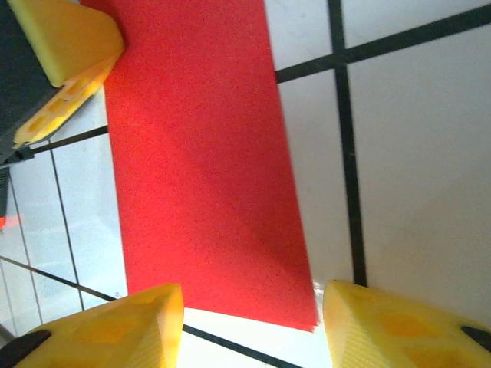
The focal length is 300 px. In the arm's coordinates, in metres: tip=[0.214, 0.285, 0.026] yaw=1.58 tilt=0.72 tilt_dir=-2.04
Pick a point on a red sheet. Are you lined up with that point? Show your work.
Red sheet: at (210, 218)
Spot straight below the gripper: (279, 280)
Error right in the image ~ -0.031 m
Error up in the image ~ 0.017 m
Image right, in the arm's axes = (cos(yaw), sin(yaw)) = (cos(1.58), sin(1.58)) = (-0.009, 1.000)
Image up, in the arm's axes = (-sin(yaw), cos(yaw)) = (-1.000, -0.009)
Move = error right * image right + error up * image up = -0.031 * (-0.009, 1.000) + 0.017 * (-1.000, -0.009) = (-0.017, -0.031) m
Target = tip + move = (0.214, 0.285) + (-0.017, -0.031) = (0.197, 0.254) m
Distance to move = sqrt((-0.017)**2 + (-0.031)**2) = 0.035 m
Lined up (within 0.02 m)? 0.035 >= 0.02, so no
